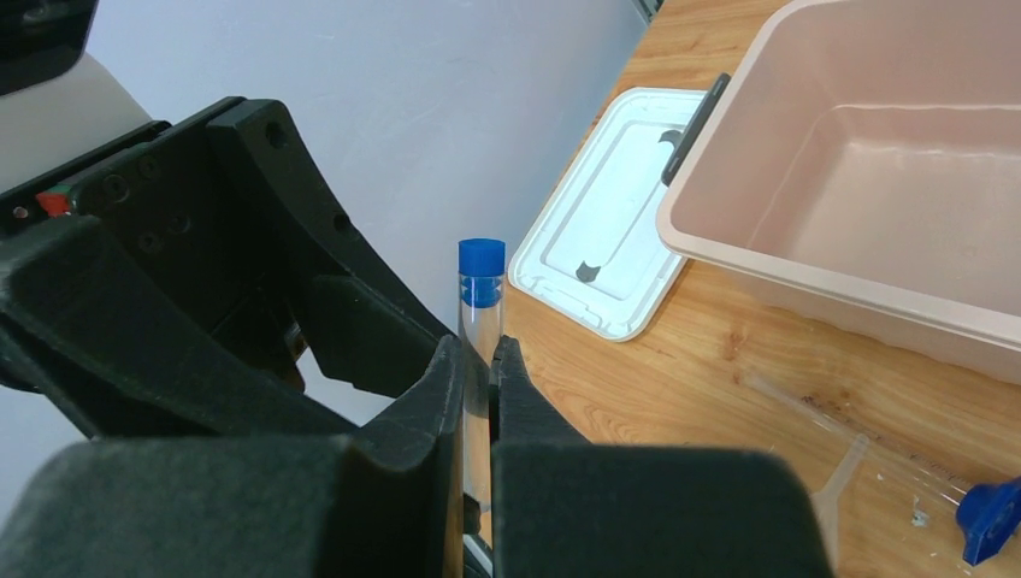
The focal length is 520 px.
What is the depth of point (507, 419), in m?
0.087
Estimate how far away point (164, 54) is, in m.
0.454
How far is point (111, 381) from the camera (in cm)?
10.2
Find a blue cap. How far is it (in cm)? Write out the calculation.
Pixel: (479, 252)
Edges: (459, 257), (505, 257)
Apparent span = 505 − 459 = 46 px
Actual span ≈ 1.2 cm
Depth = focal length × actual span ÷ apparent span = 520 × 1.2 ÷ 46 = 13.6 cm
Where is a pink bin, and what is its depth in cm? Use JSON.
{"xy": [845, 193], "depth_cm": 43.8}
